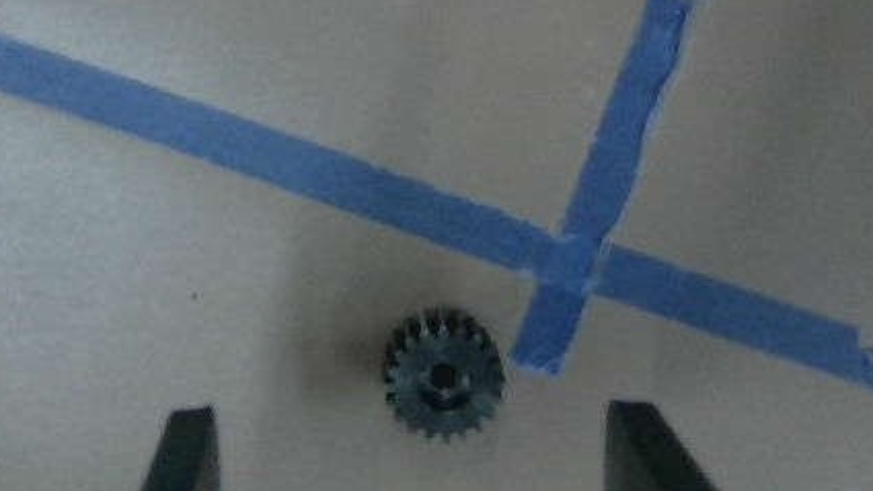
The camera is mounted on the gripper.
How far ahead of the fingertips is the small dark bearing gear located at (442,358), measured along the gripper's pointing direction in inches? Leave out the unit. 0.6
Give the two-axis move, ignoring depth, that centers the gripper on the small dark bearing gear located at (442,358). Report lengths in inches. 0.3 right, then 0.4 up
